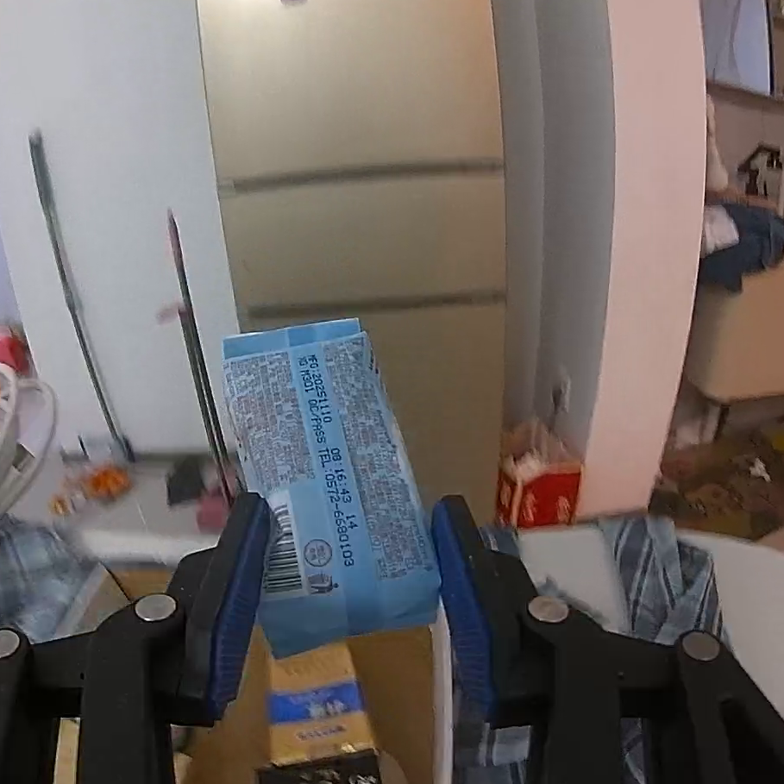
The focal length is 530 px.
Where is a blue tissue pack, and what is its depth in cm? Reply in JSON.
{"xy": [325, 460], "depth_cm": 11.8}
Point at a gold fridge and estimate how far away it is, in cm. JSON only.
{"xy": [347, 81], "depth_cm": 81.4}
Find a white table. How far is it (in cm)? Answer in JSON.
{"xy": [769, 590], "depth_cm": 29.1}
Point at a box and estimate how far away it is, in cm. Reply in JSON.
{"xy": [437, 745], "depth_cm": 23.1}
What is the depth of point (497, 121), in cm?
83.1
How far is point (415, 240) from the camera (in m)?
0.93
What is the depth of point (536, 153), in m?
1.33
